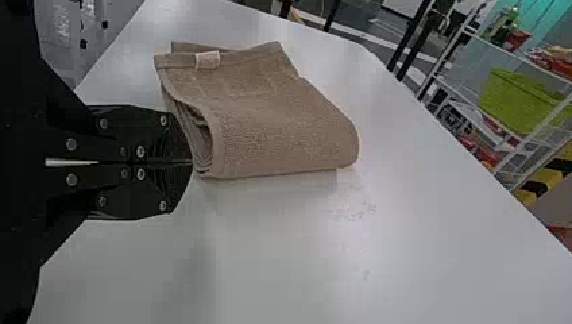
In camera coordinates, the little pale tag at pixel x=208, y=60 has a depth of 379 millimetres.
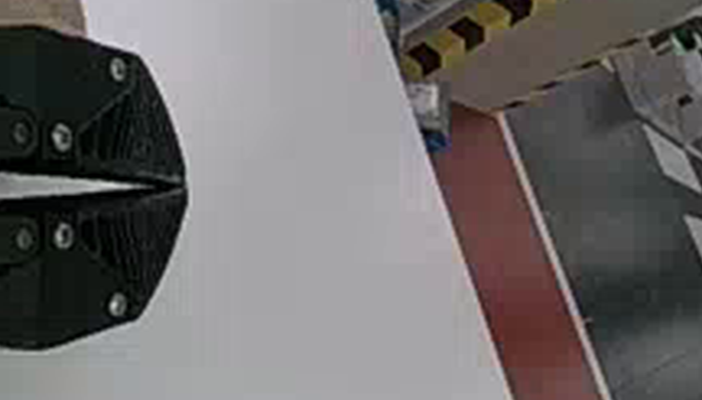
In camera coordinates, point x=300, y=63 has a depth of 507 millimetres.
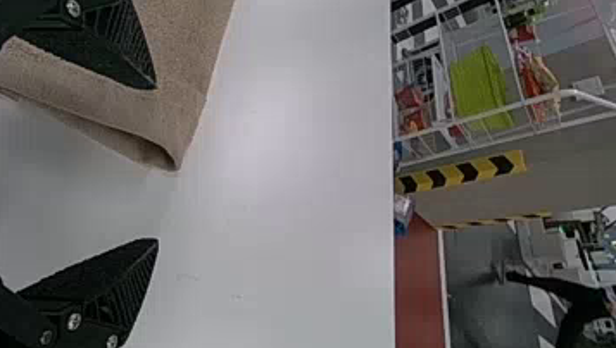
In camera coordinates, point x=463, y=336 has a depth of 3135 millimetres.
